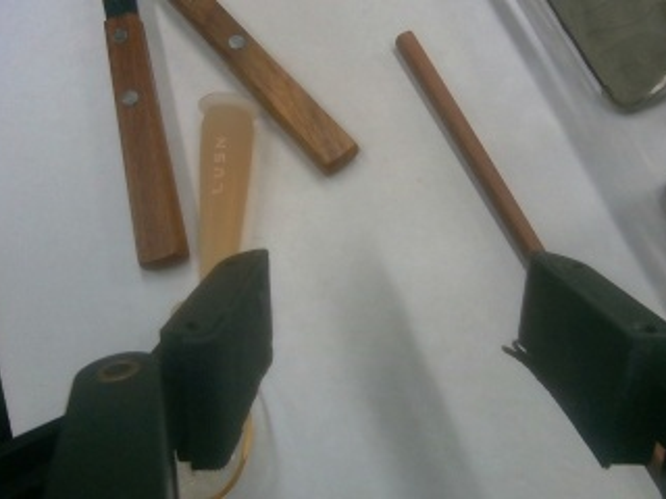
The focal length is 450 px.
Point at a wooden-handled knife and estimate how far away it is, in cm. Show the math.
Location: (159, 223)
Edge pixels: (121, 135), (162, 128)
Span in pixels = √((162 - 121)² + (135 - 128)²) = 42 px
Actual span ≈ 1.4 cm
Distance = focal length · actual span / span in pixels = 450 · 1.4 / 42 = 15.0 cm
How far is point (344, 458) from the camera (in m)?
0.14
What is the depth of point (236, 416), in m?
0.07
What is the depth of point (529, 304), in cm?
9.3
